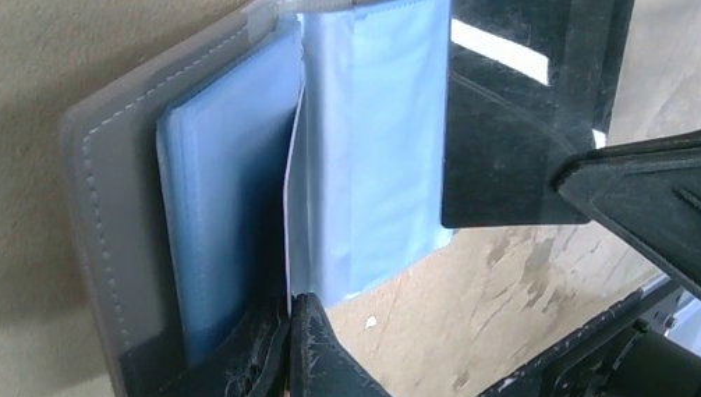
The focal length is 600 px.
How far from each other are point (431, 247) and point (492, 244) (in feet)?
0.225

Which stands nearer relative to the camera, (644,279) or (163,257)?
(163,257)

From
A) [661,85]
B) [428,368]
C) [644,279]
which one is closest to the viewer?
[428,368]

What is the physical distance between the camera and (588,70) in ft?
0.622

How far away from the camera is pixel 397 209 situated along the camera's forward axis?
0.644ft

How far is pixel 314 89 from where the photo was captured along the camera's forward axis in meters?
0.153

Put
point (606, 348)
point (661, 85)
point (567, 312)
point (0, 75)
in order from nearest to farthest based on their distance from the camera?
point (0, 75) → point (661, 85) → point (567, 312) → point (606, 348)

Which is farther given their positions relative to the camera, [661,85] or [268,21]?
[661,85]

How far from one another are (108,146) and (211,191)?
20 millimetres

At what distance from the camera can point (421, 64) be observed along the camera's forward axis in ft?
0.578

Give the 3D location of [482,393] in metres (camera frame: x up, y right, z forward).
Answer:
(-0.112, 0.076, 0.346)

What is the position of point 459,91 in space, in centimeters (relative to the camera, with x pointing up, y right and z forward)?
(3.3, 3.4, 18.9)

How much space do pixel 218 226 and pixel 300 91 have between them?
4.8 cm

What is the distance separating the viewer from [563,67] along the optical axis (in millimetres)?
189

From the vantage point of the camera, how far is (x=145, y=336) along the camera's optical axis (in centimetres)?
11.0

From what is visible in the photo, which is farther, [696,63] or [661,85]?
[696,63]

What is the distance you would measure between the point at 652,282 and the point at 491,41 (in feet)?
1.226

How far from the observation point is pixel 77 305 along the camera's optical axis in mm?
144

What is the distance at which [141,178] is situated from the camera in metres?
0.107

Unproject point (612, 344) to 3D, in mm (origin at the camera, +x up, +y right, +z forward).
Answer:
(-105, 187, 434)

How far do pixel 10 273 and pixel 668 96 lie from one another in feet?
1.115

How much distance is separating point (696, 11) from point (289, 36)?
26.8cm

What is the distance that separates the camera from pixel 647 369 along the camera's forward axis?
0.424 meters
